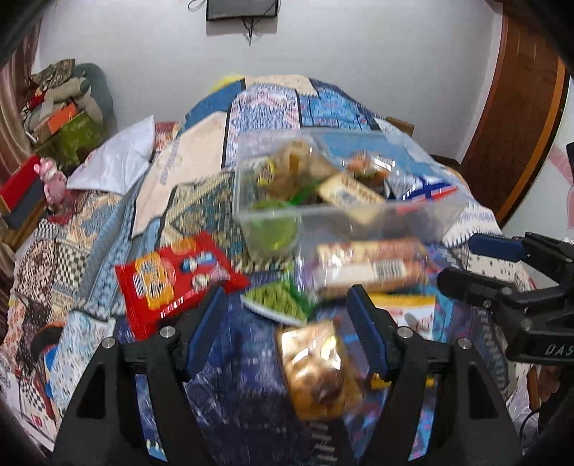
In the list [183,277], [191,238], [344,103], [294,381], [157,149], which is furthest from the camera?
[157,149]

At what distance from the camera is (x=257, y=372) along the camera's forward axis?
146 millimetres

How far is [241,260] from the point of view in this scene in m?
0.224

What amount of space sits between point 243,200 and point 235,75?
1314mm

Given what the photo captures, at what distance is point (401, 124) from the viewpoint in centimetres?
113.8

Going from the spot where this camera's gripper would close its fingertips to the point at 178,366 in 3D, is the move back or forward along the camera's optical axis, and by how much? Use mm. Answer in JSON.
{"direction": "back", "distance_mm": 74}

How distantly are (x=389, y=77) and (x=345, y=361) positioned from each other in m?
1.680

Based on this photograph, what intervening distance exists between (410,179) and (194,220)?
26.7cm

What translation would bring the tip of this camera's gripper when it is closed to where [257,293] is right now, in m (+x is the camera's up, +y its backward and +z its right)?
(-0.015, -0.041, -0.024)

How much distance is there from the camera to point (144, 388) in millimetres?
130

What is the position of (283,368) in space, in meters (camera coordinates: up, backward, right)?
(-0.093, -0.129, -0.003)

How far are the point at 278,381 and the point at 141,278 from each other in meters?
0.153

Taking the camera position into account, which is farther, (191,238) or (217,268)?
(191,238)

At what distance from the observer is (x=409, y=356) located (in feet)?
0.185

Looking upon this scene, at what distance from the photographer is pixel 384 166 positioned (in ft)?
0.781

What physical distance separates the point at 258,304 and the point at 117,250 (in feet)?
0.844

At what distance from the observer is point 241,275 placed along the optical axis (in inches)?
8.14

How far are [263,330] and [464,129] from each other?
237.4 centimetres

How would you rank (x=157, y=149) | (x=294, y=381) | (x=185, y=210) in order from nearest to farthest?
(x=294, y=381) → (x=185, y=210) → (x=157, y=149)

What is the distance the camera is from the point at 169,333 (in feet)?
0.224

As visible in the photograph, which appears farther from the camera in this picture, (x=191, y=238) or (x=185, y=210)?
(x=185, y=210)

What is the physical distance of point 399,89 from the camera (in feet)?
3.952

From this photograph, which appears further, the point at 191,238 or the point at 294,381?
the point at 191,238

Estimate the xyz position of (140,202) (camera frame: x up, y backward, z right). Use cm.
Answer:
(4.9, -31.2, -24.9)

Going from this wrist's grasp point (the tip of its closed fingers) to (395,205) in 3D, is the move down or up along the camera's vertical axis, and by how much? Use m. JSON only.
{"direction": "up", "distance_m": 0.058}

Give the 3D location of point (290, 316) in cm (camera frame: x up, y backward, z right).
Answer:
(-6.3, -15.6, 0.2)

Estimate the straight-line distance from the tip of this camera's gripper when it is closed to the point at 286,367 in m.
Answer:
0.057
